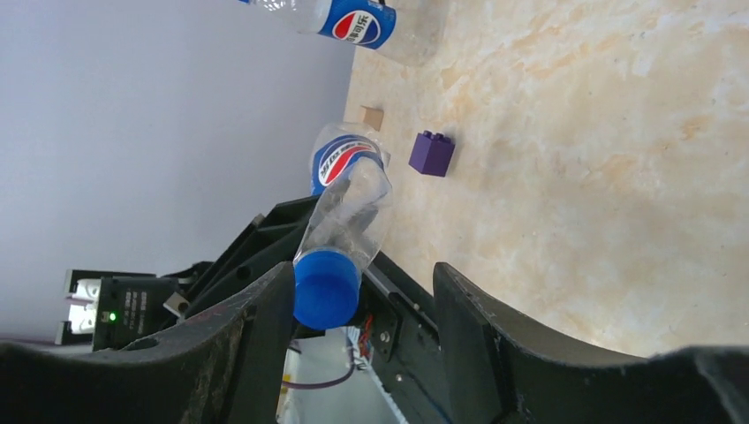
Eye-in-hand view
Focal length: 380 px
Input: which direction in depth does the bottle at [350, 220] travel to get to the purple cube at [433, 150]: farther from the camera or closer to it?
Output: farther
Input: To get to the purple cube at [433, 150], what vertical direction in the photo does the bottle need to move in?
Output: up
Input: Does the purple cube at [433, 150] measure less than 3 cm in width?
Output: No.
